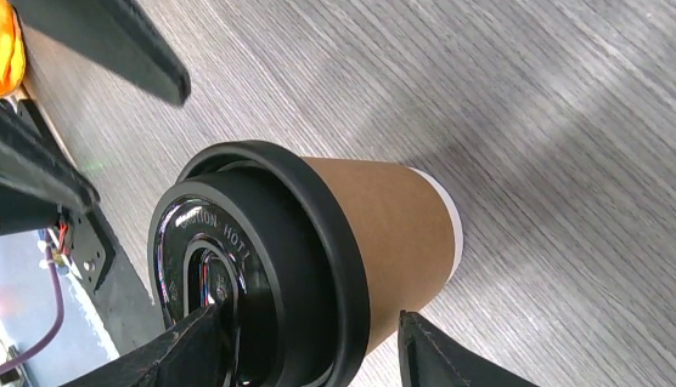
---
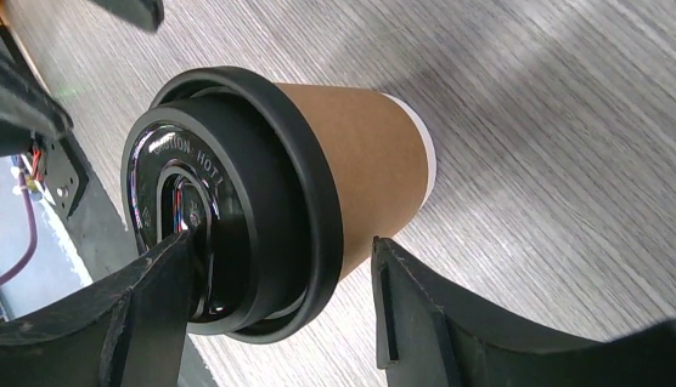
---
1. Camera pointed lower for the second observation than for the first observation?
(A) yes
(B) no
A
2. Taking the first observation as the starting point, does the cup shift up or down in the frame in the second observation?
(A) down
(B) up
B
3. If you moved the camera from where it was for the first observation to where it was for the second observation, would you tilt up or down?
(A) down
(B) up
A
